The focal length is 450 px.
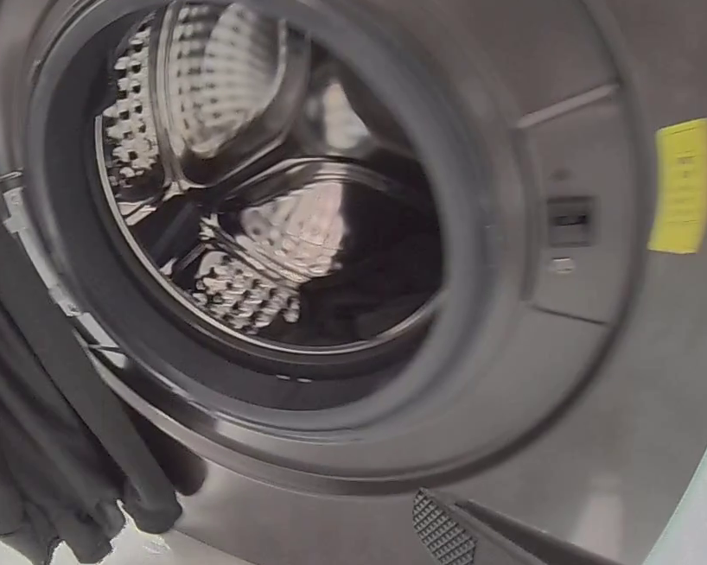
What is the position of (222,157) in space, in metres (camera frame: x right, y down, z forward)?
(-0.162, -0.162, 0.549)

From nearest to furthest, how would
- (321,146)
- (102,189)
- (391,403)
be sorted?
(391,403) → (102,189) → (321,146)

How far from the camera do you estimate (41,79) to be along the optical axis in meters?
0.217

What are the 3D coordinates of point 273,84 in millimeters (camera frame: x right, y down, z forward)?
(-80, -225, 480)

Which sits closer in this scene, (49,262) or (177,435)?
(49,262)

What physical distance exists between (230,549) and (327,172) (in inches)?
18.38

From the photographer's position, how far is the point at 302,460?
13.83 inches

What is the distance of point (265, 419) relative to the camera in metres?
0.344

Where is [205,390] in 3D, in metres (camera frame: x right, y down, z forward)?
(-0.118, 0.091, 0.353)

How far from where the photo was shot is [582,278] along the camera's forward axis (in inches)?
8.07

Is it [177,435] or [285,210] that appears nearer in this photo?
[177,435]

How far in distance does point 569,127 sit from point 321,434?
25.3 centimetres

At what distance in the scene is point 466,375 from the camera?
0.259 metres

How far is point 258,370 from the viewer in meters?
0.390

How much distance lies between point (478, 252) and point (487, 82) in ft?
0.250

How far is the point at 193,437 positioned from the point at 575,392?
0.312 meters

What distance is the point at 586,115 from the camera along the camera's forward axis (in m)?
0.168

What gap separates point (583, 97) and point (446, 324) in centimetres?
12.6

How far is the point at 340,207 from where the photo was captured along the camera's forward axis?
549mm

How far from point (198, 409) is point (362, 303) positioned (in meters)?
0.208

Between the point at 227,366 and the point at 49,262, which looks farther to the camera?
the point at 227,366

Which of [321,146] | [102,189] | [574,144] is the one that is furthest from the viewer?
[321,146]

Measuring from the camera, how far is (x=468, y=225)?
0.693ft
